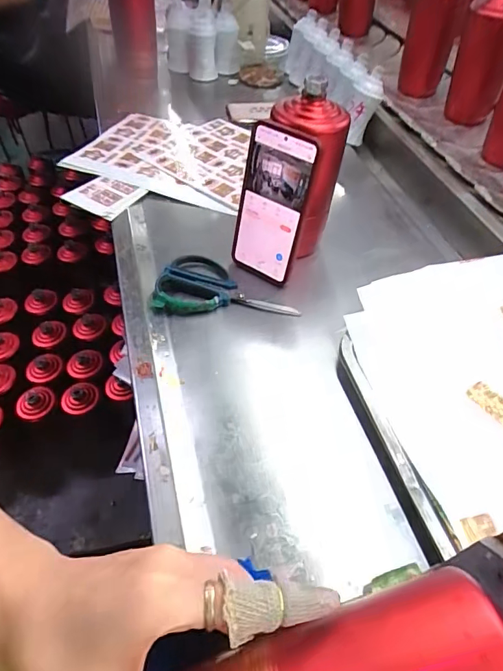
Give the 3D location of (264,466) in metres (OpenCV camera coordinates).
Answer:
(0.012, 0.115, 0.390)

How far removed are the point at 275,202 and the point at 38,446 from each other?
813 mm

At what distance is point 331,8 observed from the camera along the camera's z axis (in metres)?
1.317

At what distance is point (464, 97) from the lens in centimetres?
79.9

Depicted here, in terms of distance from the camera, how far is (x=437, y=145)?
2.495ft

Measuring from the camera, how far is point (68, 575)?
0.741ft

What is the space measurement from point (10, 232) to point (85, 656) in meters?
1.241

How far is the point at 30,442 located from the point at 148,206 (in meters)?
0.645

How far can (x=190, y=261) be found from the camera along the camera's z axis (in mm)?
544

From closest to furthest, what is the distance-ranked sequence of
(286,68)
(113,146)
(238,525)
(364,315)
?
(238,525) → (364,315) → (113,146) → (286,68)

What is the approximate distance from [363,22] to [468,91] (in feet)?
1.579

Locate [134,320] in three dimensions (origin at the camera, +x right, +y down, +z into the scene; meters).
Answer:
(-0.126, -0.016, 0.481)

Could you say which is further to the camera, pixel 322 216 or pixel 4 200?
pixel 4 200

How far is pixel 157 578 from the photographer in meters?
0.210

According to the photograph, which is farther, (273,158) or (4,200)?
(4,200)

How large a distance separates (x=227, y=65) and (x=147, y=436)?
94.5 cm

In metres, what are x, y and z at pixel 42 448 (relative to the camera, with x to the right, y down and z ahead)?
(-0.467, 0.251, 0.993)

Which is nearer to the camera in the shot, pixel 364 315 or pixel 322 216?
pixel 364 315

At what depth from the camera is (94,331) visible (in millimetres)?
1032

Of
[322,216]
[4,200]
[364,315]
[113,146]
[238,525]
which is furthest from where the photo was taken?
[4,200]

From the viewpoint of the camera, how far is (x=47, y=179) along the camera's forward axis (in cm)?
136.2

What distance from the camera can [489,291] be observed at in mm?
504

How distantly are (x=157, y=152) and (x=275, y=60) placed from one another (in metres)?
0.461
